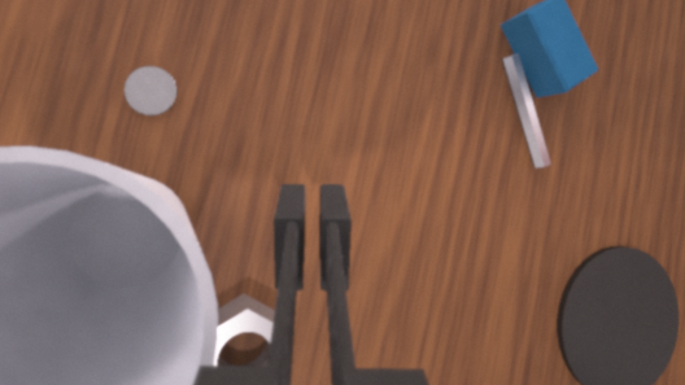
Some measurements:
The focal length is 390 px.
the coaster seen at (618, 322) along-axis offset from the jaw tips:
7 centimeters.
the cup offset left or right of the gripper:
9 centimeters left.
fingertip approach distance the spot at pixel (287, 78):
6 centimeters.
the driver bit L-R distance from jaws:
12 centimeters right.
